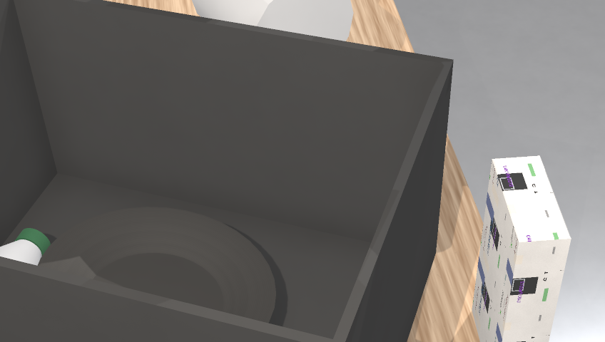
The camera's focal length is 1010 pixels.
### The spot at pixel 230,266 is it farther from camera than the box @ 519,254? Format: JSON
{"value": true}

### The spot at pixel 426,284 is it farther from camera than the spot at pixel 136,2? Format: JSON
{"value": false}

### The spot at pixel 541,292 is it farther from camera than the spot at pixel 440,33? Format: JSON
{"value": false}

